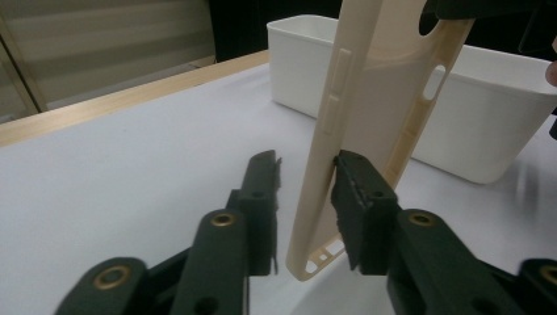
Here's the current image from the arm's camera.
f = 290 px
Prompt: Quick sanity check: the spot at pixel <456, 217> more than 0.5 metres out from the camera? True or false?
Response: false

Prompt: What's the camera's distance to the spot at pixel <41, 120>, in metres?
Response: Maybe 0.354 metres.

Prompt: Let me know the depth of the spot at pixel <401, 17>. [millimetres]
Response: It's about 96 millimetres away.

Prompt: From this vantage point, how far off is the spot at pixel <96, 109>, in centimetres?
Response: That's 38.0 centimetres.

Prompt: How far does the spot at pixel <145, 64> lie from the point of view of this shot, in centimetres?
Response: Roughly 146.5 centimetres from the viewpoint.

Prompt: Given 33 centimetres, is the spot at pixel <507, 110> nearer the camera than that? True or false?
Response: true

